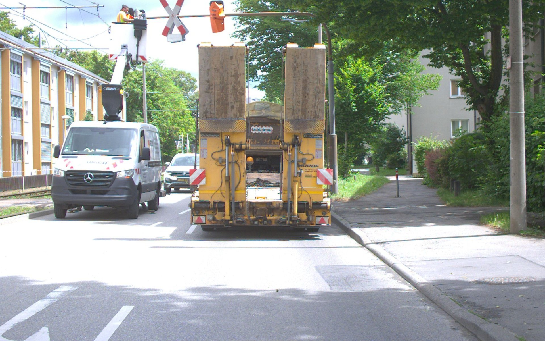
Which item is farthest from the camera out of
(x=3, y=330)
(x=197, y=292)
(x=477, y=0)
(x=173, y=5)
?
(x=173, y=5)

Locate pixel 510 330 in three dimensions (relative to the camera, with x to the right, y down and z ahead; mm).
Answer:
(1999, 1349, 8109)

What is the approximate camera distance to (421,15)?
26502mm

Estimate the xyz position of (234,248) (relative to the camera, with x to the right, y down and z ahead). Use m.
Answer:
(-0.61, 1.35, 16.22)

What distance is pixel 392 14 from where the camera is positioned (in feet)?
80.2

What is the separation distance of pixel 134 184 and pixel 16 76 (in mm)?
39288

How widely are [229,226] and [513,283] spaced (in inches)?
276

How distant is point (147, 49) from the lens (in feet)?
99.5

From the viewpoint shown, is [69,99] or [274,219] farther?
[69,99]

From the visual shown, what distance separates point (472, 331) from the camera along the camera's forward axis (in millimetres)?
8547

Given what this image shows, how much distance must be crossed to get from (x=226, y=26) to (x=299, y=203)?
14.6 m

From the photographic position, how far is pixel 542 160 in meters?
18.4

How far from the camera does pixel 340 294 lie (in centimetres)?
1096

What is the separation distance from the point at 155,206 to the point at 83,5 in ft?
54.0

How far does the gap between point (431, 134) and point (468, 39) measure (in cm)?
3837

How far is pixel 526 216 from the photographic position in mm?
16176

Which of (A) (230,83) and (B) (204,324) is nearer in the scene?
(B) (204,324)

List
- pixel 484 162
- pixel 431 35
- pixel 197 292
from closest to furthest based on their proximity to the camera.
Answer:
pixel 197 292, pixel 431 35, pixel 484 162

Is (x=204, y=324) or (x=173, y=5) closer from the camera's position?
(x=204, y=324)

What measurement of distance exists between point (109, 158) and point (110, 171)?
57cm

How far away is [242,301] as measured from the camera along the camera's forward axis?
33.4 ft

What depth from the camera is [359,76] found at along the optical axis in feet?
132

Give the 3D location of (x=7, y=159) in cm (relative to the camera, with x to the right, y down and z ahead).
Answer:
(-1571, -45, 5810)
